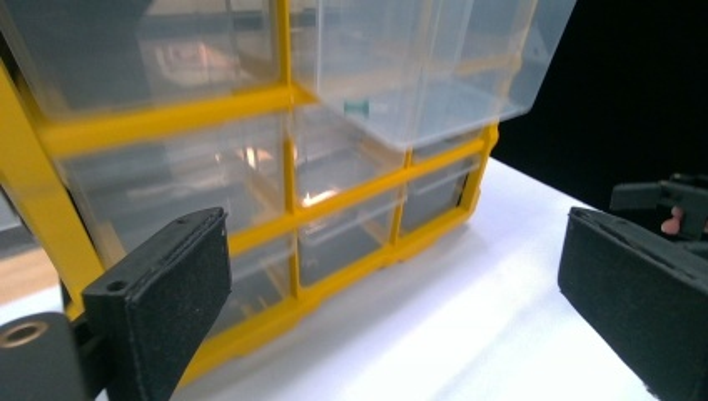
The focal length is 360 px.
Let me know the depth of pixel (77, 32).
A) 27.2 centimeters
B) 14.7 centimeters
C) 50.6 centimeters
B) 14.7 centimeters
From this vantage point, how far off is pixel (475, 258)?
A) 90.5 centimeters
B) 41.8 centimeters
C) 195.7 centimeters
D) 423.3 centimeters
B) 41.8 centimeters
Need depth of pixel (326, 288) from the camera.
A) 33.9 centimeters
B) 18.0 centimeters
A) 33.9 centimeters
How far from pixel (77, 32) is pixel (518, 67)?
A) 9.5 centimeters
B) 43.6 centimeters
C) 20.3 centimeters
C) 20.3 centimeters
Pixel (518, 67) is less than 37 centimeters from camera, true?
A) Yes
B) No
A) Yes
